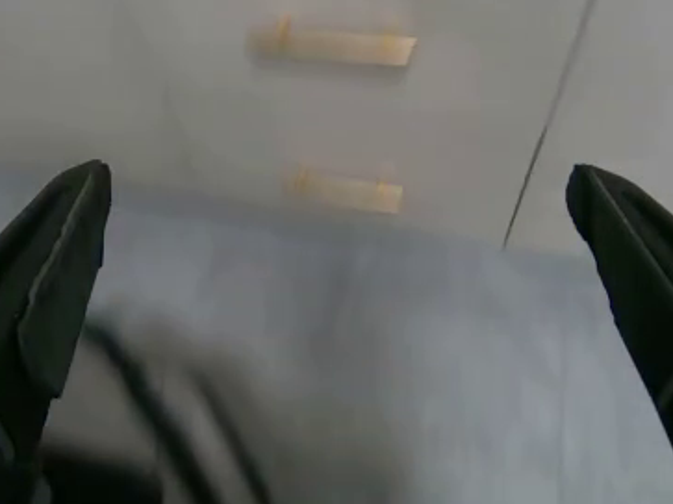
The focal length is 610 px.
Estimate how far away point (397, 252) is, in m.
0.86
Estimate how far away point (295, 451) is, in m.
0.73
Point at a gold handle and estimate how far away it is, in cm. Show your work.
Location: (279, 41)
Edge pixels: (251, 34), (409, 50)
Size in pixels = √((409 - 251)² + (50 - 34)²) = 159 px
Physical size ≈ 14.3 cm
Depth = focal length · physical size / size in pixels = 610 · 14.3 / 159 = 54.9 cm
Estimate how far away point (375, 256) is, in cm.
85.7
